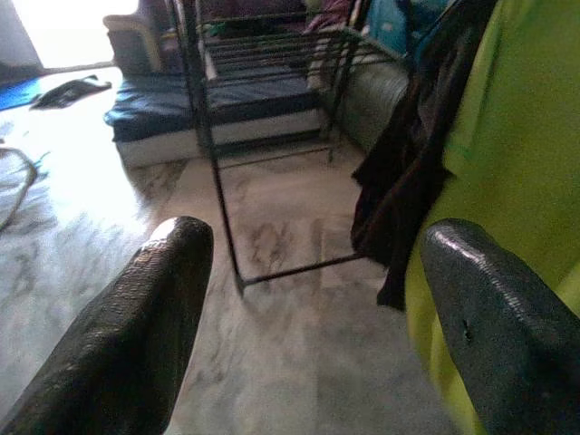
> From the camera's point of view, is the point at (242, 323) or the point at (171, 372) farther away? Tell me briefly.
Probably the point at (242, 323).
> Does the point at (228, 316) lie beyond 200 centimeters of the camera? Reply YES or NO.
NO
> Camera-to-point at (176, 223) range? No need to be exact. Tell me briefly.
It's 10 centimeters away.
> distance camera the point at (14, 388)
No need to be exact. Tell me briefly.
I'd estimate 78 centimeters.
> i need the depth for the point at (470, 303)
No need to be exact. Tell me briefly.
Depth: 8 centimeters.
